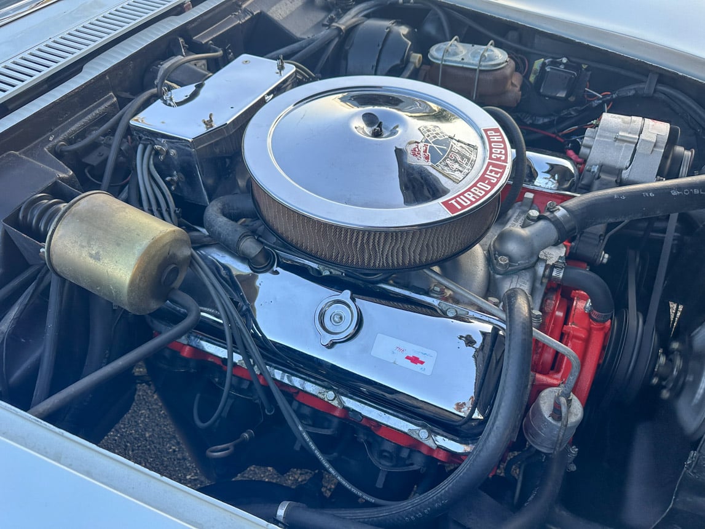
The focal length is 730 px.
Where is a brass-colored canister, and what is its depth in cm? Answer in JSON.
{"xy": [117, 251], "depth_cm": 85.4}
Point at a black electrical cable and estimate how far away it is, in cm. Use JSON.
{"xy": [206, 278], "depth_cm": 95.7}
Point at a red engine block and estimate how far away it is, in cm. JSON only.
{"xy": [543, 362], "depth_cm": 98.3}
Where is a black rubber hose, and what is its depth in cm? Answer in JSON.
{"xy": [124, 359], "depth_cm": 89.4}
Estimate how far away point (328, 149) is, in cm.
91.2
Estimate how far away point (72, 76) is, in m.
1.131
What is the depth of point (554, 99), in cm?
138.6
